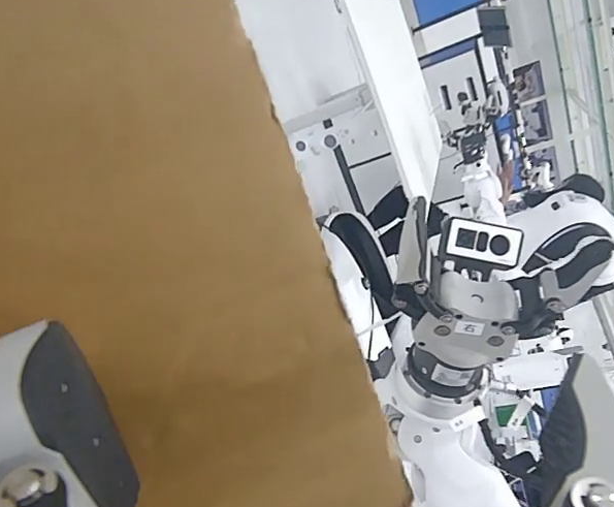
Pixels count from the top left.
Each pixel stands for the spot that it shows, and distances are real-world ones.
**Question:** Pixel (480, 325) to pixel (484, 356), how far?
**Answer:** Close to 3.0 cm.

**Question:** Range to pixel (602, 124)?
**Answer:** 714.3 cm or so.

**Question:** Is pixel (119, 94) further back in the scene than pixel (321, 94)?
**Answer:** Nope

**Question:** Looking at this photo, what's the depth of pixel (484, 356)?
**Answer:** Pixel (484, 356) sits about 34.5 cm away.

